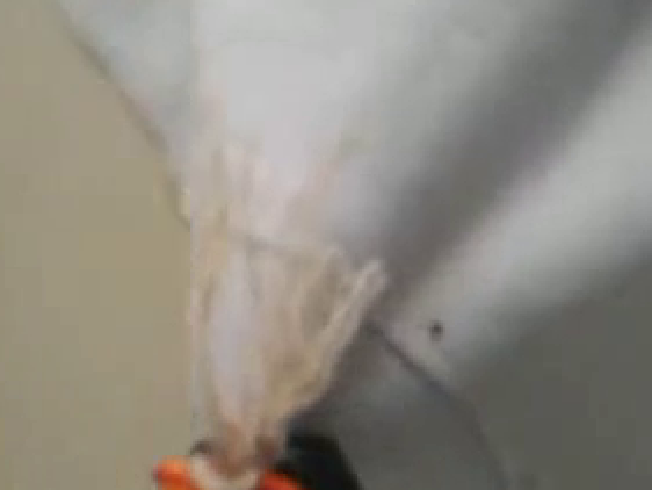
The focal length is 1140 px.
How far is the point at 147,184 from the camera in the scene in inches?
13.68

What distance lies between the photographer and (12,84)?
36.9 cm

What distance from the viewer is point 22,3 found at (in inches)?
14.24

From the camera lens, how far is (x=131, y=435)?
0.368m

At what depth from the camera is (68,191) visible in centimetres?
36.5

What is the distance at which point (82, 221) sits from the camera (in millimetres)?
364
